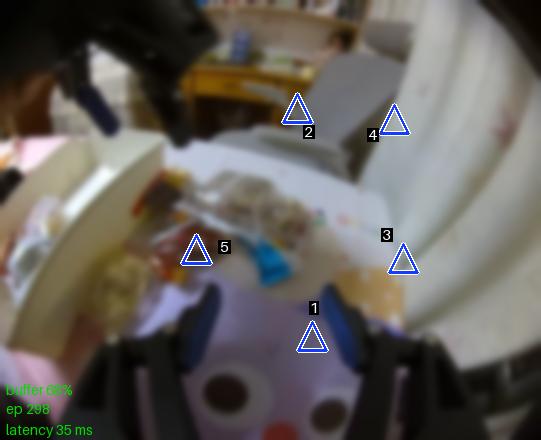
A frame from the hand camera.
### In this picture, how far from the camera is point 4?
Approximately 14 inches

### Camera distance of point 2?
Approximately 31 inches

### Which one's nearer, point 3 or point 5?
Point 5

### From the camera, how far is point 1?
Approximately 7 inches

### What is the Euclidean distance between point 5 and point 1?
Approximately 6 inches

